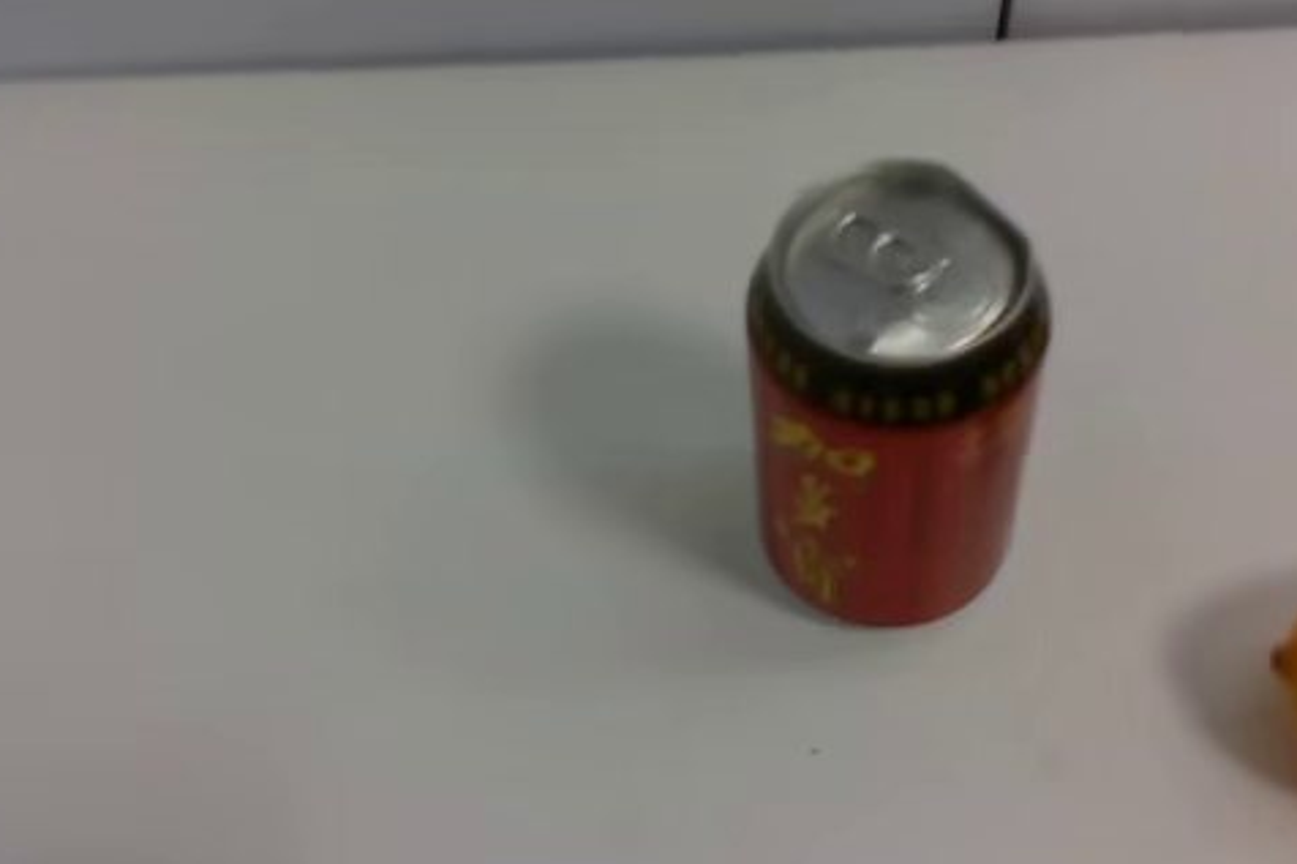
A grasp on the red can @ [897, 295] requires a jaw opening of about 5.8 cm.
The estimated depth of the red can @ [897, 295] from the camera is 33.4 cm.
